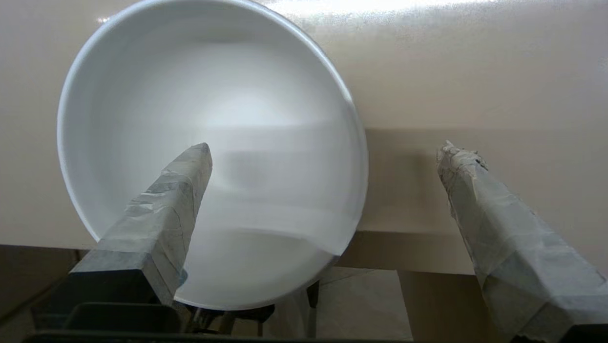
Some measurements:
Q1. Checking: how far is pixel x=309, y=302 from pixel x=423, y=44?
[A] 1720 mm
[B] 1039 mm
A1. [B]

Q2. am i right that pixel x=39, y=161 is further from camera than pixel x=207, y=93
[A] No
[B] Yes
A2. [B]

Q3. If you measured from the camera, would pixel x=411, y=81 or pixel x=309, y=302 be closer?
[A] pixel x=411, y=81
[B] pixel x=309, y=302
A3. [A]

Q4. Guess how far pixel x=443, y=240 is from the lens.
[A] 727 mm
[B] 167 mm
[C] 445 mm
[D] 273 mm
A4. [B]

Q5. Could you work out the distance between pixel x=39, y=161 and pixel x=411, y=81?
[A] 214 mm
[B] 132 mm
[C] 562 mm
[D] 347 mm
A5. [A]

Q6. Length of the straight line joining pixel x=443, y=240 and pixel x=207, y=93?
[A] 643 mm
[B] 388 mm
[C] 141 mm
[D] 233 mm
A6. [C]

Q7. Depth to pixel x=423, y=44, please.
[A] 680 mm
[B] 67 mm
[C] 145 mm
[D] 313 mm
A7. [C]

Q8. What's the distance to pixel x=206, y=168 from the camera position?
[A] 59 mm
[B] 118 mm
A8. [B]

